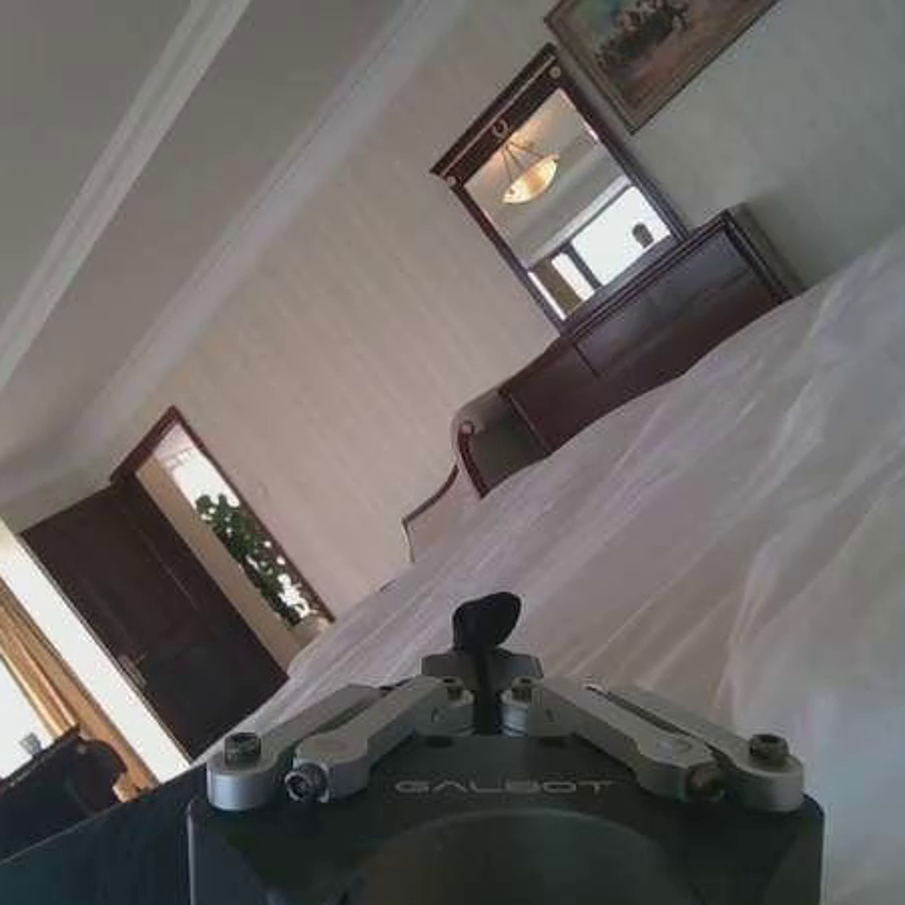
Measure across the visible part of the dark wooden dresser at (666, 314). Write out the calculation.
Physical span ≈ 115.4 cm
Edge pixels: (522, 416), (767, 244)
Span in pixels = √((767 − 522)² + (416 − 244)²) = 299 px
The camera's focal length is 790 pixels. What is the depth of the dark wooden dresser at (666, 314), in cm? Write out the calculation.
Depth = focal length × physical span ÷ span in pixels = 790 × 115.4 ÷ 299 = 304.9 cm
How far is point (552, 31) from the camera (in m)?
3.25
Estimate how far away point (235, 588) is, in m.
5.55
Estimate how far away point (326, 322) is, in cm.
423.8
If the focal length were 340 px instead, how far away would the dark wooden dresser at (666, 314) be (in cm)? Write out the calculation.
Depth = focal length × physical span ÷ span in pixels = 340 × 115.4 ÷ 299 = 131.2 cm
